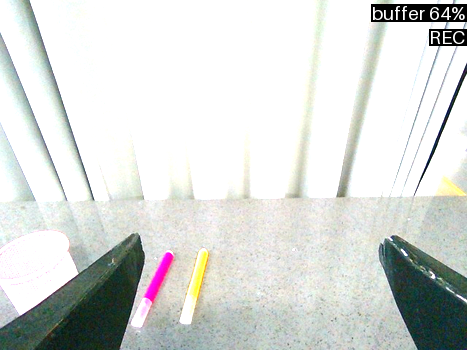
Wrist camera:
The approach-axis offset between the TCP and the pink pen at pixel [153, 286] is 21.7 cm.
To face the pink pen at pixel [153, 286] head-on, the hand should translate 12.8 cm left and 28.6 cm down.
